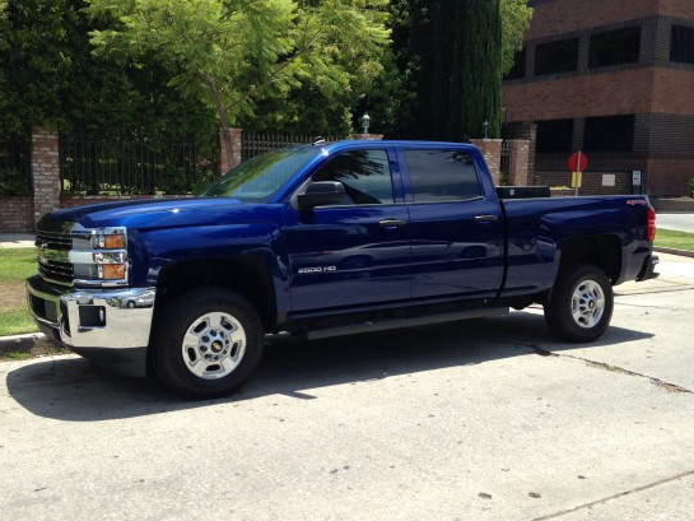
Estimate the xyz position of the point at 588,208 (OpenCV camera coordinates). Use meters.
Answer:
(2.46, -0.53, 7.33)

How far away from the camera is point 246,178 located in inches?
253

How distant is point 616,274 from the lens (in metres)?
7.73

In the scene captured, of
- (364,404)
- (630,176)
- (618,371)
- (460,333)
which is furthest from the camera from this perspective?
(630,176)

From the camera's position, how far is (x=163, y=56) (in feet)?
45.7

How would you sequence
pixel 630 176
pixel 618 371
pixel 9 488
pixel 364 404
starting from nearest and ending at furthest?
pixel 9 488 → pixel 364 404 → pixel 618 371 → pixel 630 176

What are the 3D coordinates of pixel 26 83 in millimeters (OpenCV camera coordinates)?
(-7123, -3929, 15774)

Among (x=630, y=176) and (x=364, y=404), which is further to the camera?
(x=630, y=176)

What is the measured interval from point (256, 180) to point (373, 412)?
90.9 inches

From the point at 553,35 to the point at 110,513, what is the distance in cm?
3644

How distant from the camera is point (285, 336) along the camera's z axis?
767cm

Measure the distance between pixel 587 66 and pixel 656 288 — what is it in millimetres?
25416

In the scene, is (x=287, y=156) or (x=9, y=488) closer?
(x=9, y=488)

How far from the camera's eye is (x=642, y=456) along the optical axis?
4.40 meters

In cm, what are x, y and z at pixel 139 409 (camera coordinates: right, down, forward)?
(-151, 108, 523)

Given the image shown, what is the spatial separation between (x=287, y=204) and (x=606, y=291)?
12.4ft

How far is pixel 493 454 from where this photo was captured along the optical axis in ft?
14.5

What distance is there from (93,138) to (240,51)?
614 centimetres

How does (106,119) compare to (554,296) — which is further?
(106,119)

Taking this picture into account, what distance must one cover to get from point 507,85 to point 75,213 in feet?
119

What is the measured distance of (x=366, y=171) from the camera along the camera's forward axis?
20.5ft

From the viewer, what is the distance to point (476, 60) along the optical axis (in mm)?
24065

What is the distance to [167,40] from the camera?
480 inches
